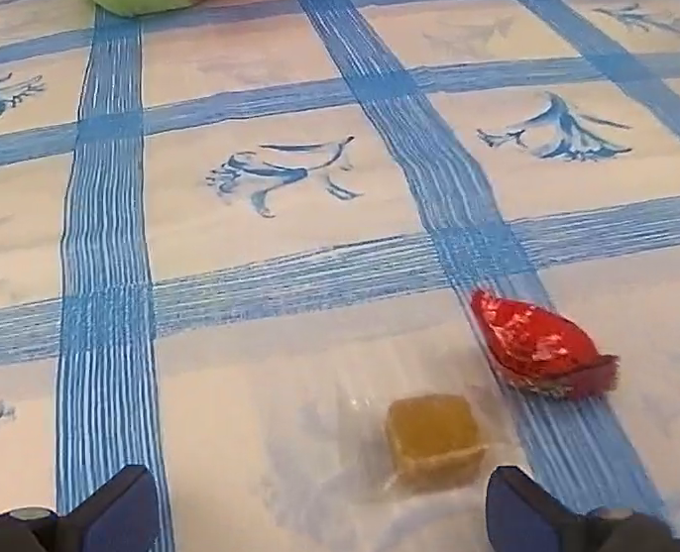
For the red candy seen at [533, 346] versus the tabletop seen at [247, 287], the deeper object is the tabletop.
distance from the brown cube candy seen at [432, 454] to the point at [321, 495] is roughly 2.7 cm
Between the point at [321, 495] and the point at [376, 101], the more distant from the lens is the point at [376, 101].
